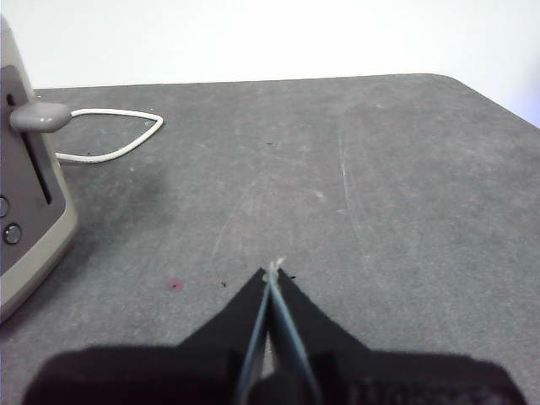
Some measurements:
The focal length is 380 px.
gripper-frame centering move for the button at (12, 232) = Left 165 mm; down 32 mm.
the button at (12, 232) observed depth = 239 mm.
